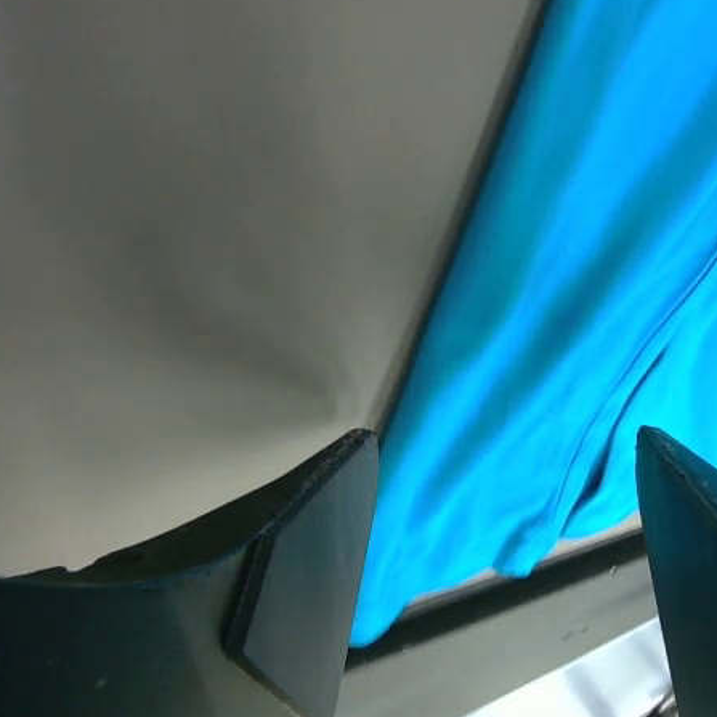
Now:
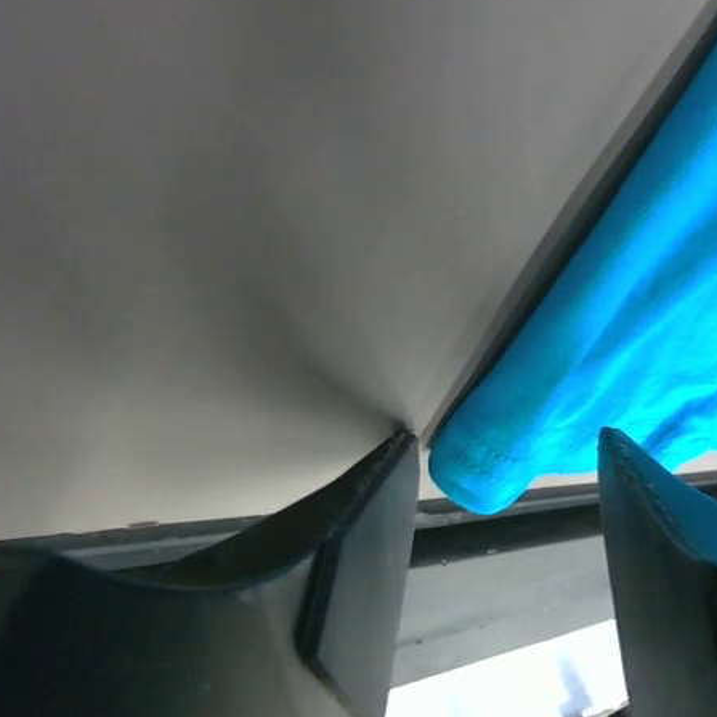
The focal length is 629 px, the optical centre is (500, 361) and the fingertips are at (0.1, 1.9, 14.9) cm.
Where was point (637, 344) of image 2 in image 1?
[458, 489]
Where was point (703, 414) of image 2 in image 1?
[536, 527]
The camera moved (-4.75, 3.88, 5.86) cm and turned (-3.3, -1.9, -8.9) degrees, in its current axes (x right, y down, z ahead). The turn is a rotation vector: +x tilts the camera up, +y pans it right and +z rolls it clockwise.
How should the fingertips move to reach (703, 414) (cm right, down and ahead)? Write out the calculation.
In image 1: (536, 527)
Lens distortion: small
Without the rotation = (536, 527) rotated by (3.3, 1.9, 8.9) degrees = (533, 494)
Parallax in x = 533 - 703 = -170 px
Pixels from centre = 533 - 500 = 33 px
Depth = (focal length * move right - pixels from centre * move ahead) / parallax = (629 * (-4.75) - 33 * 5.86) / (-170) = (-2987.75 - 193.38) / (-170) = -3181.13 / (-170) = 18.7 cm
Right of the camera = (x - centre x) * depth / focal length = (703 - 500) * 18.7 / 629 = 6.0 cm
Down from the camera = (y - centre y) * depth / focal length = (414 - 361) * 18.7 / 629 = 1.6 cm
From the fingertips = (right, down, depth) - fingertips = (6.0, 1.6, 18.7) - (0.1, 1.9, 14.9) = (5.9, -0.3, 3.8) cm
If I closed now, would that point be between the fingertips? no
